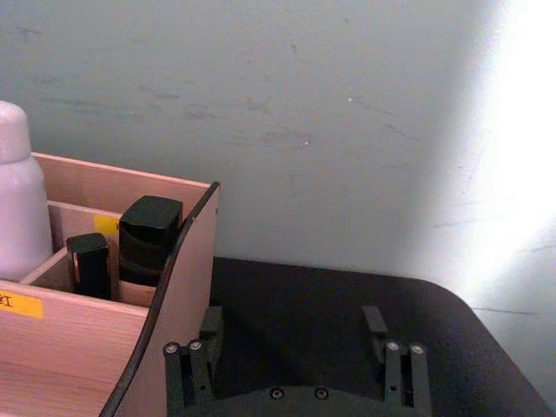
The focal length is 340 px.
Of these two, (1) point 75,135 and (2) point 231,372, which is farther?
(1) point 75,135

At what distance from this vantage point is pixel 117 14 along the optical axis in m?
0.31

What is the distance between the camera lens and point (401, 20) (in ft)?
1.05

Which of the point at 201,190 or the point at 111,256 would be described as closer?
the point at 111,256

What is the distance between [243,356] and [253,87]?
0.25m

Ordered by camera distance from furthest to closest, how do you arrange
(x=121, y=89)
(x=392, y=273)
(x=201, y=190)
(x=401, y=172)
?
(x=392, y=273)
(x=401, y=172)
(x=121, y=89)
(x=201, y=190)

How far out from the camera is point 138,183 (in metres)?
0.27

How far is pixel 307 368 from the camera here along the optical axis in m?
0.29

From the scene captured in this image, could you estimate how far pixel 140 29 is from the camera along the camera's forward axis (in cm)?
31.7

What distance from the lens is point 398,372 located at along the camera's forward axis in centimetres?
12.4

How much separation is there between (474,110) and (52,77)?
0.43 meters

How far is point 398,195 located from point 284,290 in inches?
6.82

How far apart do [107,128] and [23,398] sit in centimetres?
25.6

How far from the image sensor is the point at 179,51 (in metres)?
0.33

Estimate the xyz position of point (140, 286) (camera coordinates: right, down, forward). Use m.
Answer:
(-0.080, 0.046, 0.200)

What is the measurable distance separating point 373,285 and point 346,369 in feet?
0.47

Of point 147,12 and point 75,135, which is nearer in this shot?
point 147,12

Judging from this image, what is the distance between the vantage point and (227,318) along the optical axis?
0.33 m

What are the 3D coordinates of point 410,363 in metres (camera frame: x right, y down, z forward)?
(0.051, 0.058, 0.127)

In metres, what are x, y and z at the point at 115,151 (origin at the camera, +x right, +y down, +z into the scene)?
(-0.174, -0.062, 0.368)

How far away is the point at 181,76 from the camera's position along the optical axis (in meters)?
0.34

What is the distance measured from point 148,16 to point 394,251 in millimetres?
377

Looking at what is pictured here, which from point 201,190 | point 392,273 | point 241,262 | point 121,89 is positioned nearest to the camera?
point 201,190
